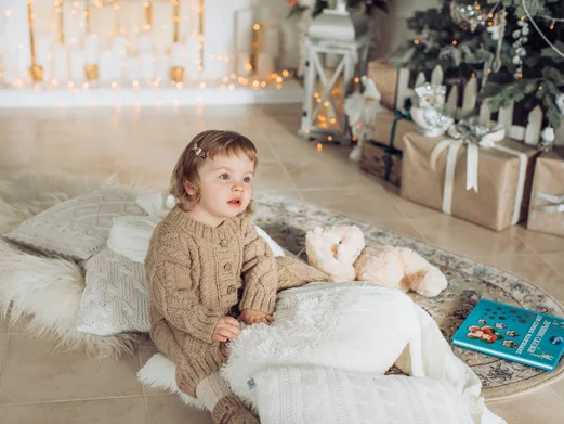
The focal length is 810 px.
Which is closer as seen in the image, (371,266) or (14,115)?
(371,266)

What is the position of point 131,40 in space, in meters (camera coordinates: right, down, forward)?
(-0.87, -0.99, 4.72)

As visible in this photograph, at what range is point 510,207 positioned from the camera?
289cm

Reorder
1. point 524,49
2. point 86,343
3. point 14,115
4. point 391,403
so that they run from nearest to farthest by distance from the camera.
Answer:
point 391,403 → point 86,343 → point 524,49 → point 14,115

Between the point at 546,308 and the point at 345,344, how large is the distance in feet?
2.96

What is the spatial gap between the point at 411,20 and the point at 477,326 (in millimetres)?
1659

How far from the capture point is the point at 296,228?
2856 millimetres

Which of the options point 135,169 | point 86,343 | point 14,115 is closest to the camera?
point 86,343

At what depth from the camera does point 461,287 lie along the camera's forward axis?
96.5 inches

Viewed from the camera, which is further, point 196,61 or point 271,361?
point 196,61

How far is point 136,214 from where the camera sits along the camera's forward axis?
2523 mm

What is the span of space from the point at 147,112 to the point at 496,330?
2637 mm

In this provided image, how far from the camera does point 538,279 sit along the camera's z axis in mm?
2541

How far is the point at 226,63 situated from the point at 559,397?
10.9 feet

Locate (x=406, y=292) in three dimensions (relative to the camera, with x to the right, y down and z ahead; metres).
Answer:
(0.37, 0.24, 2.41)

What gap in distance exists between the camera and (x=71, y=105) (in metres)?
4.38

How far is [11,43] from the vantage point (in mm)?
4496

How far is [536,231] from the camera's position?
9.52 feet

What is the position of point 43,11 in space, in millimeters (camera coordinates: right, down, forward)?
(-1321, -1110, 4508)

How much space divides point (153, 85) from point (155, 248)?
2.93 metres

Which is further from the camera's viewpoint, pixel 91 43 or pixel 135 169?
pixel 91 43

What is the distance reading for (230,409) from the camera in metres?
1.66

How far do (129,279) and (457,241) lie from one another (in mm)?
1196
